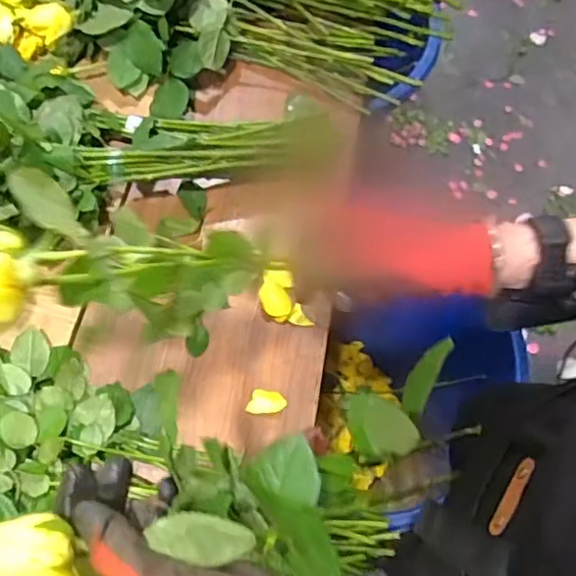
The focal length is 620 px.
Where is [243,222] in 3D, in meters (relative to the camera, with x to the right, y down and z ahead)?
(-0.057, -0.076, 0.740)

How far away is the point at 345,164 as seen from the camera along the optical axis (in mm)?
741

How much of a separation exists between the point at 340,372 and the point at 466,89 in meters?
0.994

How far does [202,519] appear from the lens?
0.315 m

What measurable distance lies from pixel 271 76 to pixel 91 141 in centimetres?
26.3

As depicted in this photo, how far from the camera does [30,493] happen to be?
0.525 meters

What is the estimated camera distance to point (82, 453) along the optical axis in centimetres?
56.7

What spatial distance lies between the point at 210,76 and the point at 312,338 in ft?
1.205

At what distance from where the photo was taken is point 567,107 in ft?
6.673

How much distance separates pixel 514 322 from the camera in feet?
1.727

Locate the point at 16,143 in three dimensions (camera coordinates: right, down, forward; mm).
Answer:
(-274, -142, 605)

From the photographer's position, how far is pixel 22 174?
24.04 inches

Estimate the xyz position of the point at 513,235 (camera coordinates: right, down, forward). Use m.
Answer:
(0.165, -0.037, 0.475)

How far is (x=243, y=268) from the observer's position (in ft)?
1.397

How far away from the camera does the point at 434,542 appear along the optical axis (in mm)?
484
